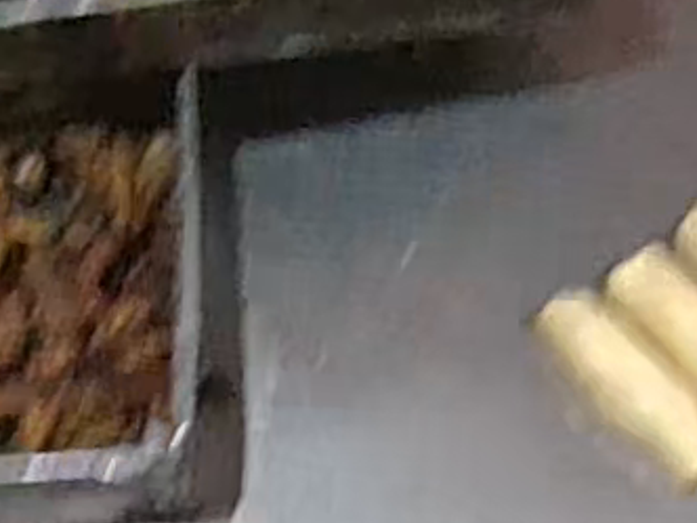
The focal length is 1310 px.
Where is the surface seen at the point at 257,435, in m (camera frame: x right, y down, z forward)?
(-0.041, 0.079, 0.590)

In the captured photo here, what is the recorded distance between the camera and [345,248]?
638 millimetres

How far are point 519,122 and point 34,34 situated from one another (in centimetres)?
23.8

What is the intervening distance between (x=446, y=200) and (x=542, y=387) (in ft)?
0.350

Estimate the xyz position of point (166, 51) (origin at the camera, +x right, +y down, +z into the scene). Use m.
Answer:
(-0.085, -0.098, 0.608)

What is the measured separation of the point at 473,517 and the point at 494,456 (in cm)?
2.9

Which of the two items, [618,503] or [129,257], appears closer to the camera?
[618,503]

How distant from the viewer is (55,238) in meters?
0.630

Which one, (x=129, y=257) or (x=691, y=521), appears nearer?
(x=691, y=521)

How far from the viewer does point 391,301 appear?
624 mm

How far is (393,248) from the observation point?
0.635 meters

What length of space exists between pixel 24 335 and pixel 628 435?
0.274 metres

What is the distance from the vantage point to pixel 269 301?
0.627m

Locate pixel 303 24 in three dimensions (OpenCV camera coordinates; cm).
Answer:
(-2.2, -11.4, 62.6)

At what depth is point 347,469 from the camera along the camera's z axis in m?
0.580

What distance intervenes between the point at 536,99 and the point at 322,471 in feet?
0.702

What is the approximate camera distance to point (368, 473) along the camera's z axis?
579 mm

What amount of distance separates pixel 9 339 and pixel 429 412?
0.195 metres

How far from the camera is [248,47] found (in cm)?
62.5

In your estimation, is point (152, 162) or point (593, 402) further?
point (152, 162)

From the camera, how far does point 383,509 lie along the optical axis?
57.0 cm
